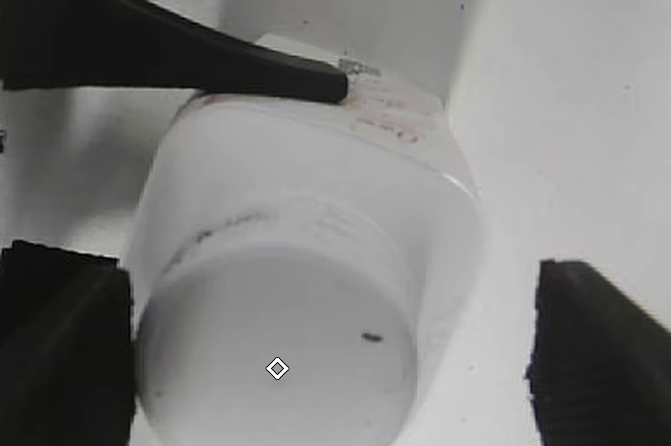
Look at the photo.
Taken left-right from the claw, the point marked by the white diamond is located 0.9 cm left.
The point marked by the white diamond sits 11.9 cm from the camera.
